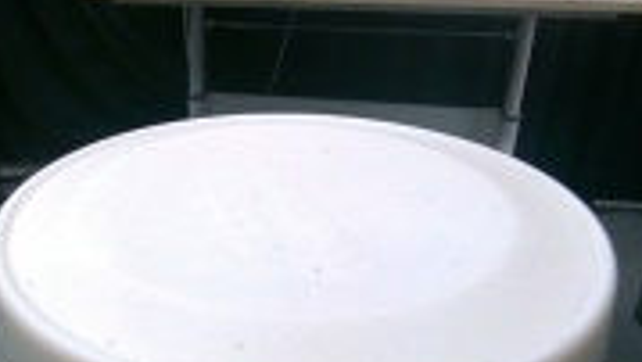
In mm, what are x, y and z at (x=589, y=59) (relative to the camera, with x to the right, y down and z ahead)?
(645, -290, 2073)

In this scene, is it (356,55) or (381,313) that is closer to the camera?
(381,313)

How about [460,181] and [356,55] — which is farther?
[356,55]

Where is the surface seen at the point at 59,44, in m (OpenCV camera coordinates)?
(-0.715, -0.374, 2.100)

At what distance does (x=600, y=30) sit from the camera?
2.038 metres

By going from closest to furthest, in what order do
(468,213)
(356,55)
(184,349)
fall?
(184,349) → (468,213) → (356,55)

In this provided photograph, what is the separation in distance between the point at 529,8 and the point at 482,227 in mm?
1357

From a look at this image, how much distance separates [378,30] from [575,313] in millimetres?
1820

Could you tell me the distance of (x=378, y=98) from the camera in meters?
1.996

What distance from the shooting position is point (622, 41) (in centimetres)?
204.7

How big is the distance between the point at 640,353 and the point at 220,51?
199.0cm

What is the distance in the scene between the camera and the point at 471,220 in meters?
0.081

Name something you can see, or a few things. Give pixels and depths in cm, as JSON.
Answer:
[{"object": "white-lidded jar", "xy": [303, 306], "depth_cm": 6.6}]

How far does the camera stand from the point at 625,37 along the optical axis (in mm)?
2043

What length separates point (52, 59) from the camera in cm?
213.8

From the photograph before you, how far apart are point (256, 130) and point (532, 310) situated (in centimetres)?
4.1

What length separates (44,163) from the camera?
2267 mm

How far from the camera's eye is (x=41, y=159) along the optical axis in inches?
89.06
